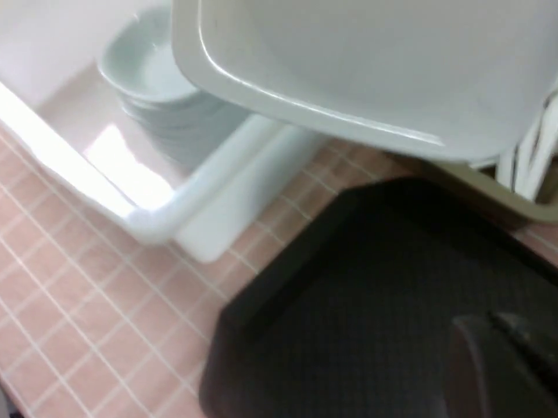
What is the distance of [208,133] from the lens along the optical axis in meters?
0.522

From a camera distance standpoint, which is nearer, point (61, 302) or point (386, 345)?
point (386, 345)

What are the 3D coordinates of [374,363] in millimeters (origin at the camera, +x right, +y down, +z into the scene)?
(84, 137, 460)

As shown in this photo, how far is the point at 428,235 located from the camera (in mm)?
510

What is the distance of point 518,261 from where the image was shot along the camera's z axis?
482 mm

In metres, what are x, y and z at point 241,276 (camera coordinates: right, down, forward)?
(-0.037, 0.068, 0.526)

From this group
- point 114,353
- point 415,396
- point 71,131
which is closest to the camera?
point 415,396

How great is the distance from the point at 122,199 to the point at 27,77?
0.324 m

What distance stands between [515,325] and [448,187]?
0.421 m

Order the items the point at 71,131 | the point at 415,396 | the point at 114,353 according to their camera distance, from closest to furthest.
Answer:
1. the point at 415,396
2. the point at 114,353
3. the point at 71,131

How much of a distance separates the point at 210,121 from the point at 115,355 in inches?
9.57

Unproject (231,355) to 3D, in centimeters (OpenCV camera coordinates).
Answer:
(-4.3, 13.3, 48.0)

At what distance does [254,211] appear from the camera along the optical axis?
0.541 metres

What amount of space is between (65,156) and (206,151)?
0.137 m

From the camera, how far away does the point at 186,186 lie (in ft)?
1.358

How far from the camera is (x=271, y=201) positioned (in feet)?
1.833

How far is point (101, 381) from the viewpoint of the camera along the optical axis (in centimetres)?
50.2

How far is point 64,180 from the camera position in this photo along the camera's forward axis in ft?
1.464

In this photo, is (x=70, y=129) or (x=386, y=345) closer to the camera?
(x=386, y=345)

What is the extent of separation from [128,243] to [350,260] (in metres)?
0.238

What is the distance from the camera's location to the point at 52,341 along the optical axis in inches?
20.90

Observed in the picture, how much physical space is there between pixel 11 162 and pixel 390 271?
0.472 meters

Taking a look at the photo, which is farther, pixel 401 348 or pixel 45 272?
pixel 45 272
